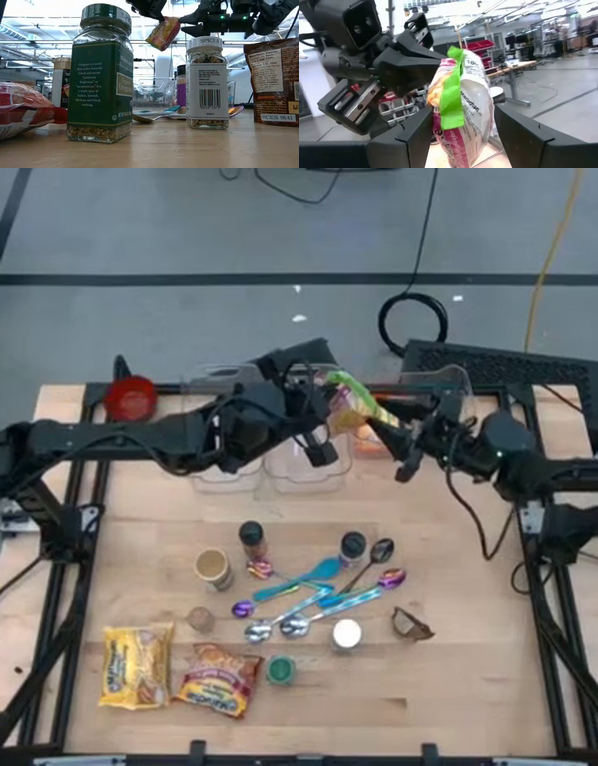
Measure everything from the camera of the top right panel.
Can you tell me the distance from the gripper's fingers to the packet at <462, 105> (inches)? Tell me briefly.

The separation between the fingertips and the packet at <462, 105> measures 0.6 in.

